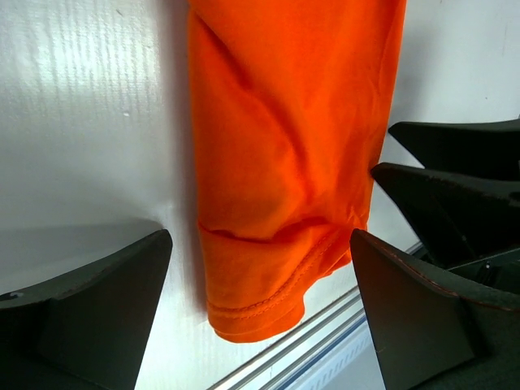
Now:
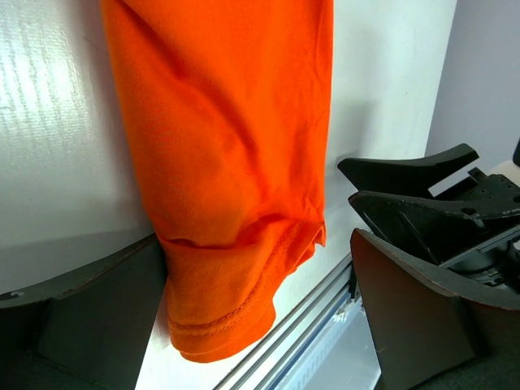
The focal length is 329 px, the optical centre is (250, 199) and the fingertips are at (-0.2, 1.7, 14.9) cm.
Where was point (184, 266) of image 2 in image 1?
[222, 255]
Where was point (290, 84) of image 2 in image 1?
[349, 97]
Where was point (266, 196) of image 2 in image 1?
[311, 200]
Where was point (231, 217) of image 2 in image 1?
[273, 215]
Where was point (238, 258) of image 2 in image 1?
[272, 253]
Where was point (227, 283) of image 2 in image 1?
[259, 274]
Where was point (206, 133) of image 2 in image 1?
[261, 139]
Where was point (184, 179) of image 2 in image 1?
[234, 177]
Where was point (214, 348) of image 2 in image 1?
[243, 332]
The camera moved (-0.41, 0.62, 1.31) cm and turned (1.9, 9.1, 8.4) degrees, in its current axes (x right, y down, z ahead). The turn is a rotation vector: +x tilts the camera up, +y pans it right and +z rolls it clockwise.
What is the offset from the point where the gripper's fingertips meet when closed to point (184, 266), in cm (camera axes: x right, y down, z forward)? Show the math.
In image 1: (222, 255)
Lens distortion: small
Without the rotation = (222, 255) rotated by (-1.9, -9.1, -8.4) degrees = (178, 275)
Shift in y = 275 - 266 = 9 px, too small to triangulate
Estimated depth ≈ 14.1 cm
Right of the camera = (x - centre x) * depth / focal length = (184 - 250) * 14.1 / 329 = -2.8 cm
Down from the camera = (y - centre y) * depth / focal length = (266 - 199) * 14.1 / 329 = 2.9 cm
Offset = (right, down, depth) - fingertips = (-2.8, 2.9, 14.1) - (-0.2, 1.7, 14.9) = (-2.6, 1.2, -0.8) cm
Between the fingers? maybe
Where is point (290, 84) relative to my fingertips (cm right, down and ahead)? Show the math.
In image 1: (349, 97)
Lens distortion: small
Without the rotation = (349, 97) rotated by (-1.9, -9.1, -8.4) degrees = (279, 103)
Shift in y = 103 - 84 = 19 px
Pixels from centre = 103 - 199 = -96 px
Depth = (focal length * move down - pixels from centre * move ahead) / shift = (329 * 0.62 - (-96) * 1.31) / 19 = (203.98 - (-125.76)) / 19 = 329.74 / 19 = 17.4 cm
Right of the camera = (x - centre x) * depth / focal length = (290 - 250) * 17.4 / 329 = 2.1 cm
Down from the camera = (y - centre y) * depth / focal length = (84 - 199) * 17.4 / 329 = -6.1 cm
Offset = (right, down, depth) - fingertips = (2.1, -6.1, 17.4) - (-0.2, 1.7, 14.9) = (2.3, -7.8, 2.5) cm
Between the fingers? no
